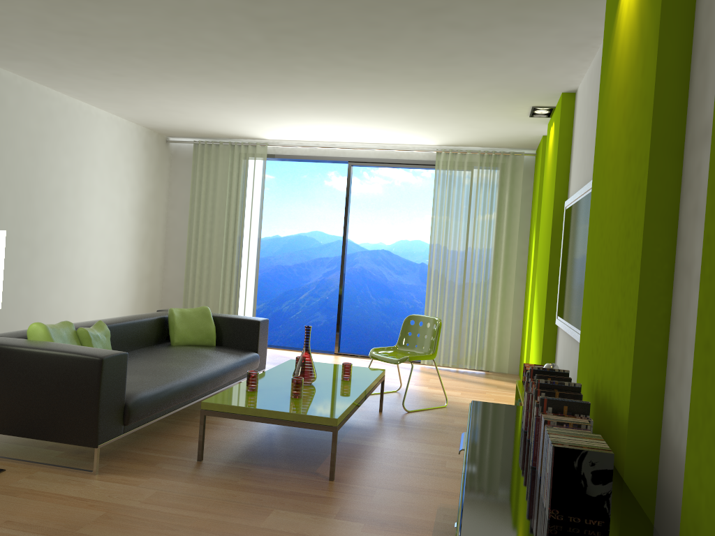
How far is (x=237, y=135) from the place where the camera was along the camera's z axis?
7591 millimetres

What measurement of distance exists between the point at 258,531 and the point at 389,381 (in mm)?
3682

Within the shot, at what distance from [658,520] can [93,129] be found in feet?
20.9

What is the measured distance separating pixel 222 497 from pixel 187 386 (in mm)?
1187

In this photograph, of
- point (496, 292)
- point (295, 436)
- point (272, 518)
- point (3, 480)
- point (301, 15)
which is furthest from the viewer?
point (496, 292)

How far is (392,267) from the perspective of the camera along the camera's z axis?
1385 cm

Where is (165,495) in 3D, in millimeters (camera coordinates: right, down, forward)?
(-941, 1120, 3041)

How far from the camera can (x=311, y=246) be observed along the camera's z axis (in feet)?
45.6

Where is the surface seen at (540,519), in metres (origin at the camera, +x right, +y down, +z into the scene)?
(0.48, 0.66, 1.63)

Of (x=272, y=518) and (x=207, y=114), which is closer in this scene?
(x=272, y=518)

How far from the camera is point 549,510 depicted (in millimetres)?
1626

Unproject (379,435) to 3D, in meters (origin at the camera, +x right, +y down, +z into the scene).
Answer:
(0.16, 1.18, 4.36)

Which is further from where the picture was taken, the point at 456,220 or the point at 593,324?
the point at 456,220

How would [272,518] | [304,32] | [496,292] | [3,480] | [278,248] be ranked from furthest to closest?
1. [278,248]
2. [496,292]
3. [304,32]
4. [3,480]
5. [272,518]

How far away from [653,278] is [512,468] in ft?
2.52

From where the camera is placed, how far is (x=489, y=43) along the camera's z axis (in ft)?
12.7

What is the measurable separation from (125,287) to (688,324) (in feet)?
22.0

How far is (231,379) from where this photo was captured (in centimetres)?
485

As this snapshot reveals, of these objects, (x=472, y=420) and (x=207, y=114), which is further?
(x=207, y=114)

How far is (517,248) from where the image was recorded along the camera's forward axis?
715 cm

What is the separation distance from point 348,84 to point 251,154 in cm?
308

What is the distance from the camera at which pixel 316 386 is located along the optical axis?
13.8 ft

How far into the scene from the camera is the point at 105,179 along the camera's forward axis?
269 inches
